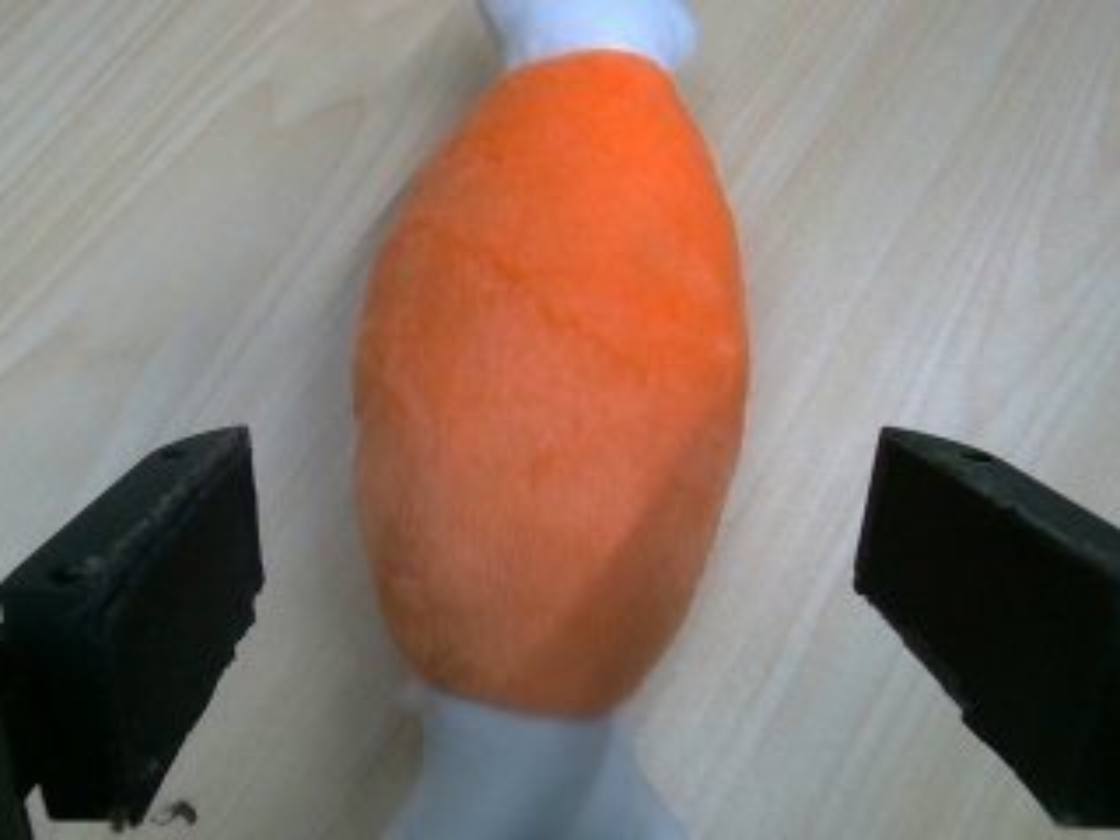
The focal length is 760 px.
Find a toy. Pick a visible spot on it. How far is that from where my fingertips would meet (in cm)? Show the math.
Where the fingertips would meet: at (558, 470), depth ≈ 11.4 cm
Toy: at (554, 376), depth ≈ 12.6 cm
Ahead = object depth − fingertip depth = 12.6 − 11.4 = 1.2 cm
Right of the fingertips ≈ 0.0 cm
Down from the fingertips ≈ -1.5 cm
Total distance = √(ahead² + right² + down²) = √(1.2² + 0.0² + (-1.5)²) = 1.9 cm
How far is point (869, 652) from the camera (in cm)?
16.8
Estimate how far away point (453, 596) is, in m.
0.125
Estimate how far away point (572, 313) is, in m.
0.128
